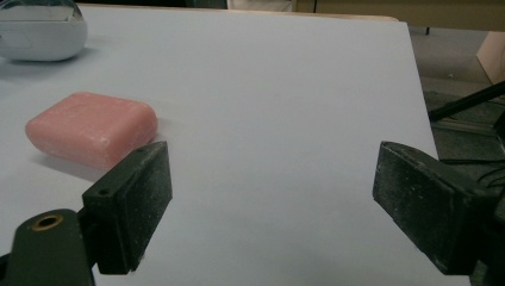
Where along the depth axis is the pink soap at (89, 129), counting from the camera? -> From the viewpoint of this photo, the pink soap at (89, 129) is 16.5 centimeters away.
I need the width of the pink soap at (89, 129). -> The pink soap at (89, 129) measures 7.9 centimeters across.
